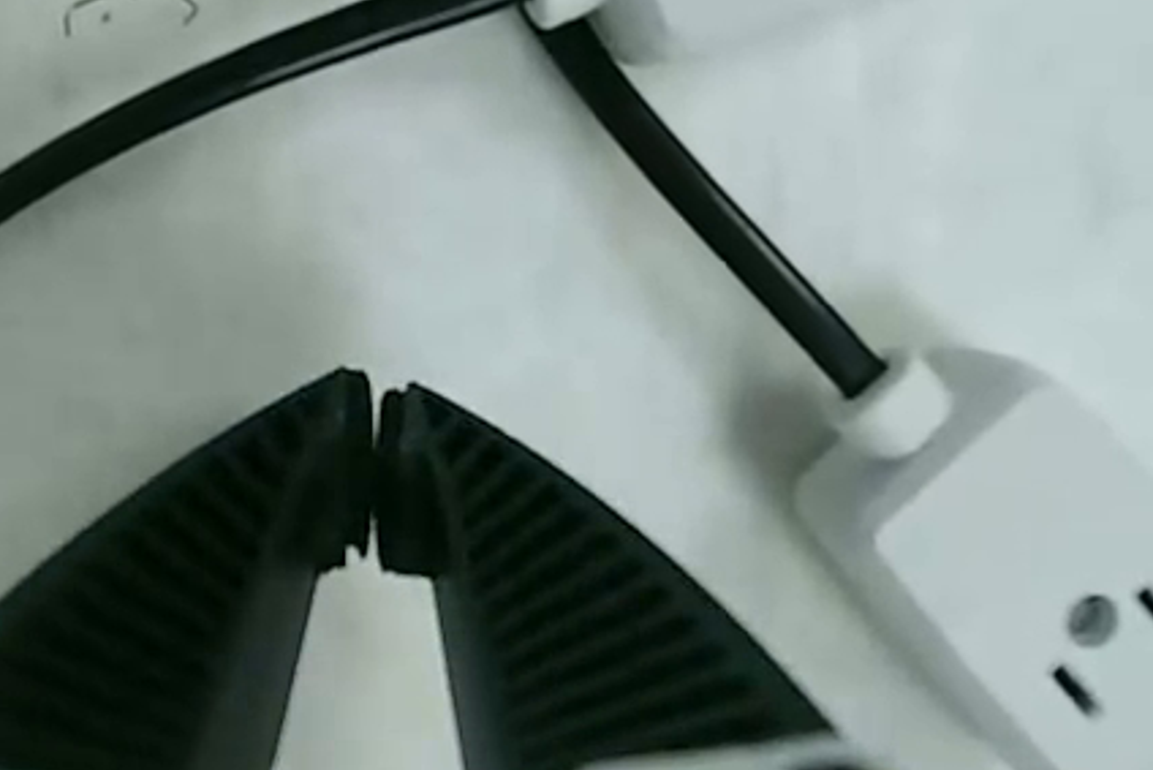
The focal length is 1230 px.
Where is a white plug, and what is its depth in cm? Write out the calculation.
Position in the image: (1029, 561)
Opposite edges: (936, 679), (1152, 480)
Apparent size = √((1152 - 936)² + (679 - 480)²) = 294 px
True size ≈ 3.0 cm
Depth = focal length · true size / apparent size = 1230 · 3.0 / 294 = 12.6 cm
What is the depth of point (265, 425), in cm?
11.7
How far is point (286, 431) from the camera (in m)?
0.118
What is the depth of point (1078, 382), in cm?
14.7
